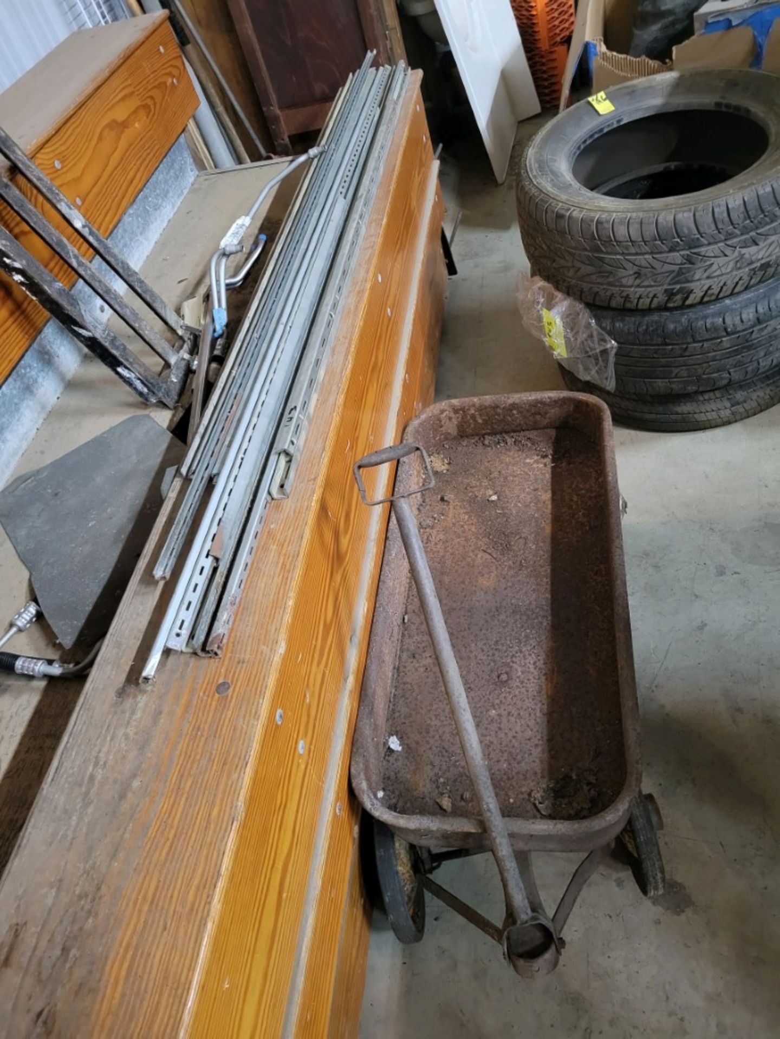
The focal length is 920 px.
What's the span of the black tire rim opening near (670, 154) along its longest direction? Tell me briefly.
Probably 0.43 m.
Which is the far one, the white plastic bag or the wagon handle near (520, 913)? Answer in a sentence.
The white plastic bag is the farther one.
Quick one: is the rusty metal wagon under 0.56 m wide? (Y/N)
Y
